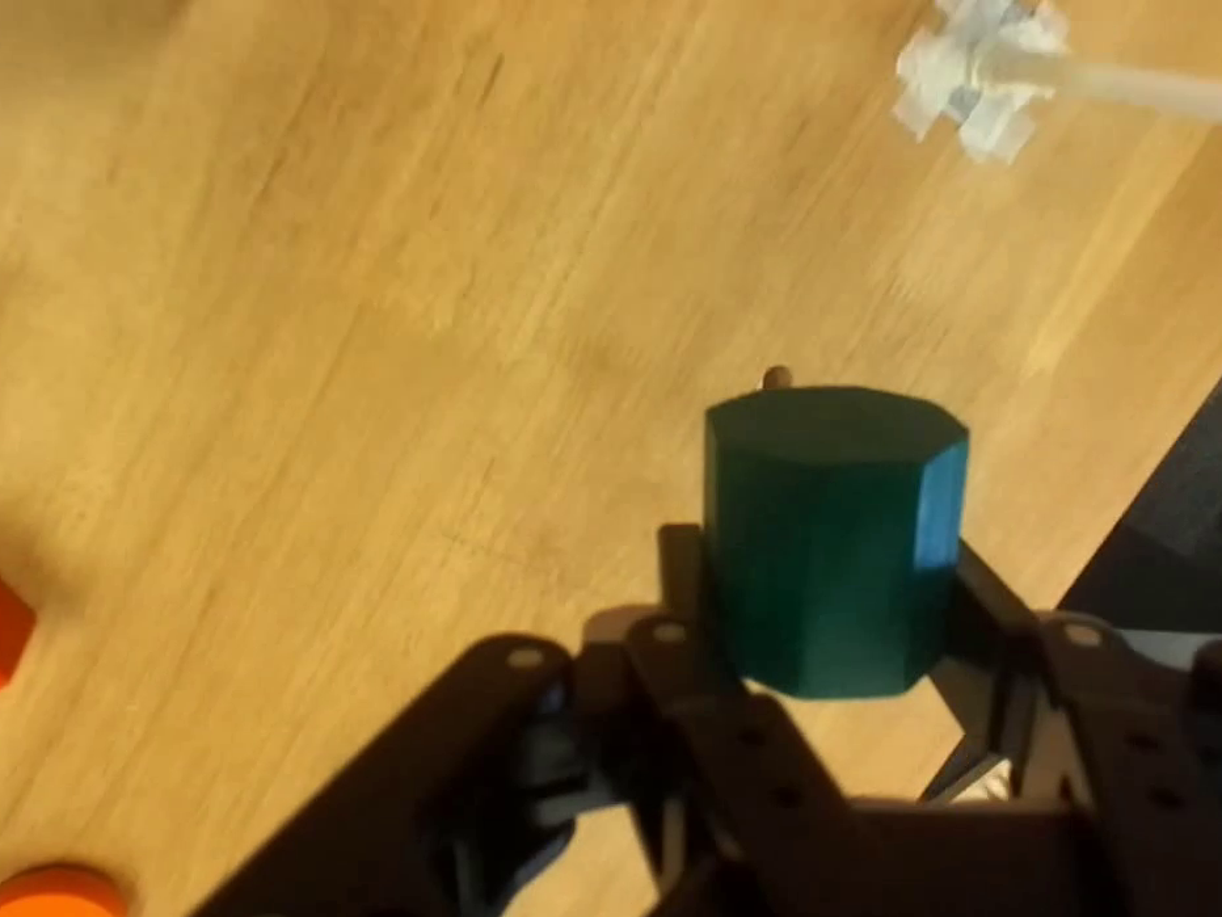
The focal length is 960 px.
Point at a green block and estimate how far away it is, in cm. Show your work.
Location: (827, 563)
Edge pixels: (705, 538), (960, 548)
Apparent size = √((960 - 705)² + (548 - 538)²) = 255 px
Actual size ≈ 3.7 cm
Depth = focal length · actual size / apparent size = 960 · 3.7 / 255 = 13.9 cm
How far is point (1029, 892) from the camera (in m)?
0.09
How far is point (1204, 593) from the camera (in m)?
1.27
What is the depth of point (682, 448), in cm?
27.6
